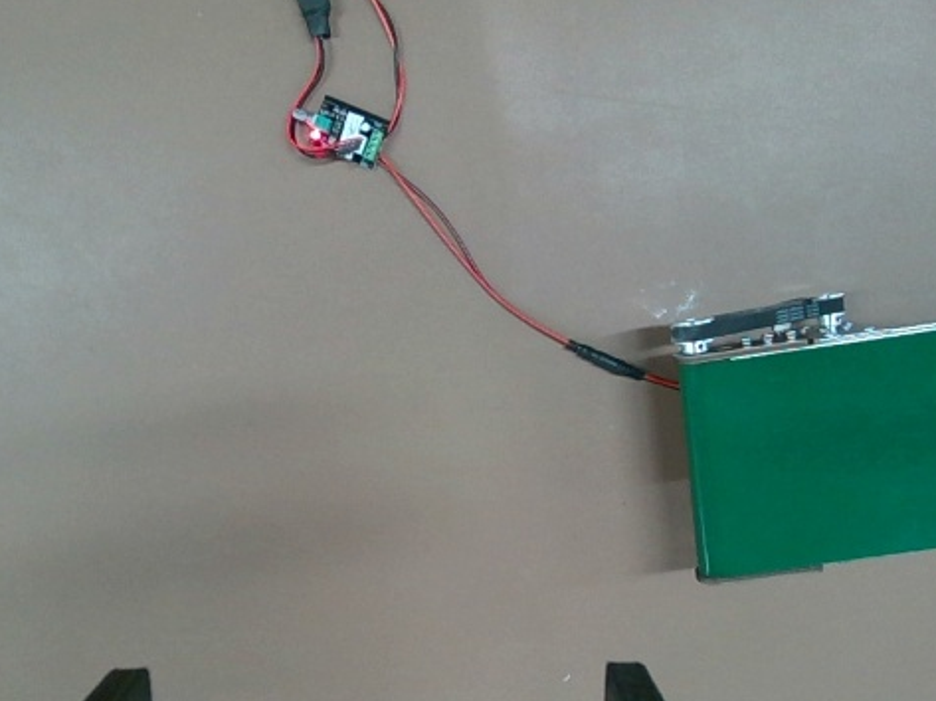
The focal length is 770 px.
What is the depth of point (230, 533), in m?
0.597
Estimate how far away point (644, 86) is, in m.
0.526
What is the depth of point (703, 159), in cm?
53.3
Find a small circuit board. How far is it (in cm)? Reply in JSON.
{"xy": [349, 127], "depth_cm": 52.8}
